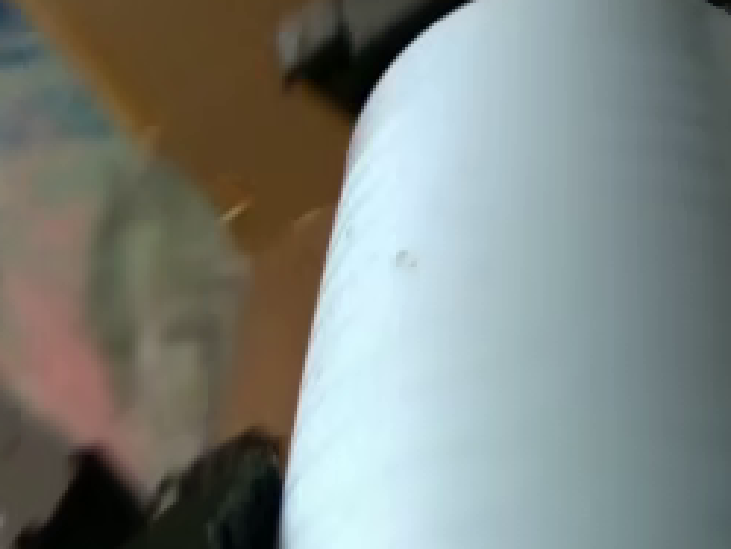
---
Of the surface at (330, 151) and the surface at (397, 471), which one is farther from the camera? the surface at (330, 151)
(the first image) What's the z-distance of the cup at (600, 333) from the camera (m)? 0.077 m
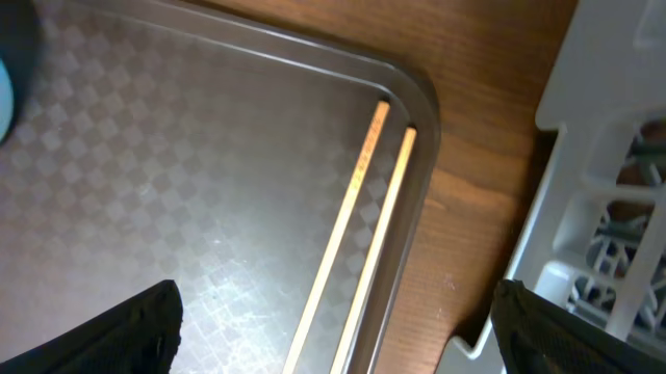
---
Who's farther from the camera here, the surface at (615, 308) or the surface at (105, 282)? the surface at (105, 282)
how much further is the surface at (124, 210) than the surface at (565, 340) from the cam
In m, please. 0.164 m
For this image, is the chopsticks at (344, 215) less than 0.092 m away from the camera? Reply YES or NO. NO
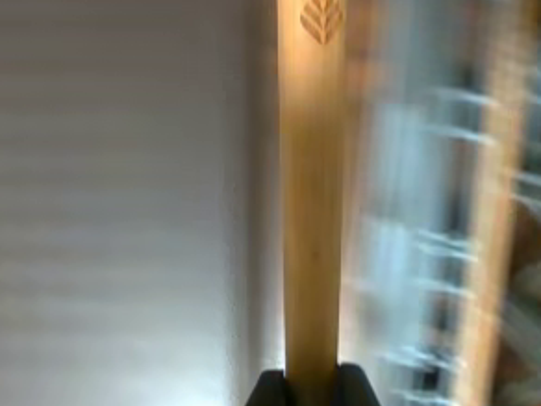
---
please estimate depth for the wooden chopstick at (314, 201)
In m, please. 0.079 m
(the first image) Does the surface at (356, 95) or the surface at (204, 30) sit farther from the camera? the surface at (204, 30)
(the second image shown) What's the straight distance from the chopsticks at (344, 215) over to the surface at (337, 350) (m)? 0.096 m
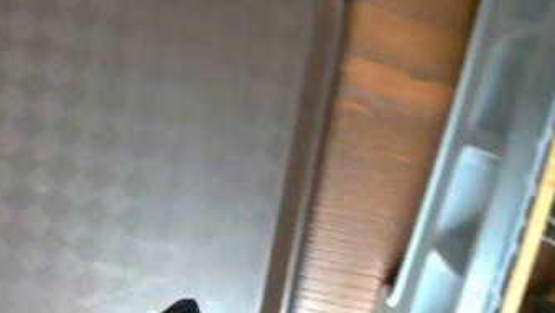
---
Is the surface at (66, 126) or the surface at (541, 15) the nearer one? the surface at (541, 15)
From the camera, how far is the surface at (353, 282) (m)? 0.254 m
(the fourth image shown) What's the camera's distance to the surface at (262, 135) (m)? 0.251 m
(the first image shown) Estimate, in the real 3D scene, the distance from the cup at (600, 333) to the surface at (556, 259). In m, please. 0.009 m
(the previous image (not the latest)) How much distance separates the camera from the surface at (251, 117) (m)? 0.273 m
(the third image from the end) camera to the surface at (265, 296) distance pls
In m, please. 0.234 m
